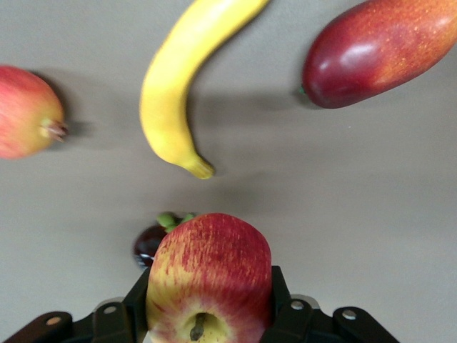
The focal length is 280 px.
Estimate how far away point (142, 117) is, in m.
0.236
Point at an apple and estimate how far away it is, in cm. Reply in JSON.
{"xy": [208, 294], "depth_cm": 11.8}
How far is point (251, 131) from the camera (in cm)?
26.8
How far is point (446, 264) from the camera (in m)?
0.323
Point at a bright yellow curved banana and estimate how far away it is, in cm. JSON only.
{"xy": [210, 21], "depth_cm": 20.0}
